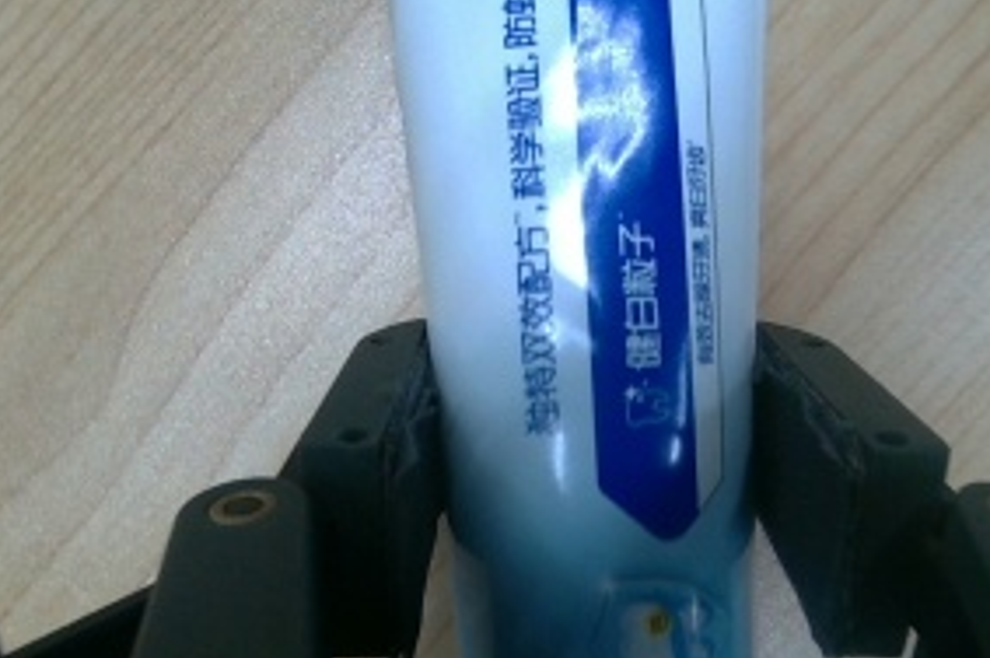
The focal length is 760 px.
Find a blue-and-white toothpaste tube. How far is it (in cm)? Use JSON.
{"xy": [582, 75], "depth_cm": 7.0}
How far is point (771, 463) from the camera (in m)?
0.086
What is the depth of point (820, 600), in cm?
7.7
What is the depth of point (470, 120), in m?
0.073
